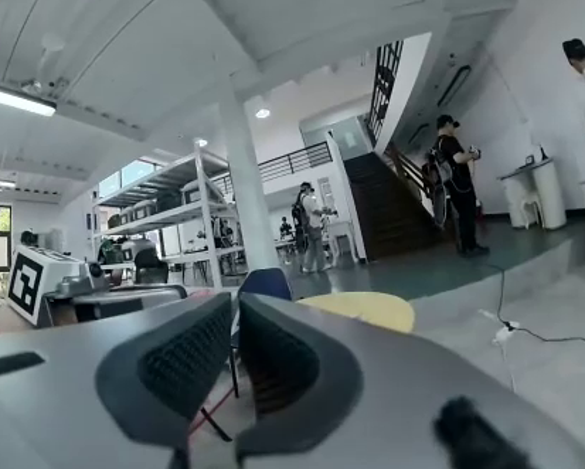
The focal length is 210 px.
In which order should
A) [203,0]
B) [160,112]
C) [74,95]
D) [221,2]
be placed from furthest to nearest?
[160,112]
[74,95]
[221,2]
[203,0]

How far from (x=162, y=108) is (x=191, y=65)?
2.737 ft

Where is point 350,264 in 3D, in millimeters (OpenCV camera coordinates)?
(1032, 536, 3969)

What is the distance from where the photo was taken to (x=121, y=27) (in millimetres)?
842

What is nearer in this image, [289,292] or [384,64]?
[289,292]

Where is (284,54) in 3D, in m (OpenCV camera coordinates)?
(0.013, -1.870, 1.793)

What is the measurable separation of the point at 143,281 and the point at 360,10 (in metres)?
3.318

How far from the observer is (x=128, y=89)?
155.0 centimetres

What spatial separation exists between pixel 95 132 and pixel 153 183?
62.05 inches

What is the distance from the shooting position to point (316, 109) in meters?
7.159

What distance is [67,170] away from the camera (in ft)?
8.231

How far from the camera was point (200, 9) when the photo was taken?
895 mm

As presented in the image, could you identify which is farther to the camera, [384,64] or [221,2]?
[384,64]

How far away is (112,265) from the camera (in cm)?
194.5

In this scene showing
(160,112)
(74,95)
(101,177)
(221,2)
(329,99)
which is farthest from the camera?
(329,99)

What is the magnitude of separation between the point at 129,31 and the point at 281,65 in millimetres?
1531

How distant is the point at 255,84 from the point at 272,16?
72.4 cm

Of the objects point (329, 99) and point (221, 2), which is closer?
point (221, 2)

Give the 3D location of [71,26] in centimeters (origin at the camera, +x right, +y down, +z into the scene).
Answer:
(-162.6, -156.7, 56.6)

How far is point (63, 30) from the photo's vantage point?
54.6cm

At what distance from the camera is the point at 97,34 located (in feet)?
2.540

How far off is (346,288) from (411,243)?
6.172 feet

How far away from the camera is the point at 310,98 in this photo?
7046mm
